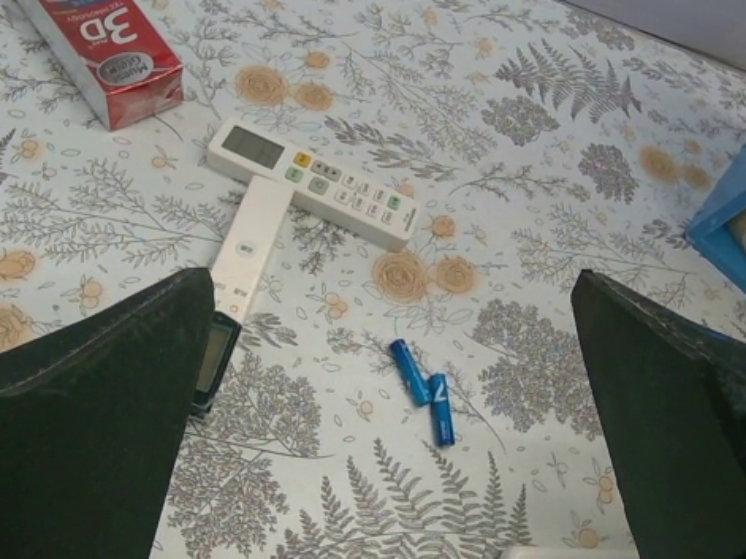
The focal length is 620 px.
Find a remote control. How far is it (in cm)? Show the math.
Position in the image: (336, 193)
Edge pixels: (214, 137), (414, 230)
Size in pixels = sqrt((414 - 214)^2 + (230 - 137)^2) = 221 px
True size: about 14.8 cm
Depth = focal length * true size / size in pixels = 620 * 14.8 / 221 = 41.5 cm
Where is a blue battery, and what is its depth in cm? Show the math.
Position in the image: (414, 379)
Edge pixels: (394, 341), (426, 403)
Size in pixels = sqrt((426 - 394)^2 + (403 - 341)^2) = 70 px
True size: about 4.2 cm
Depth = focal length * true size / size in pixels = 620 * 4.2 / 70 = 37.2 cm
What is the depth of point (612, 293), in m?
0.13
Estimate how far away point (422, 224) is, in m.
0.45
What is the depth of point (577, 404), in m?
0.42
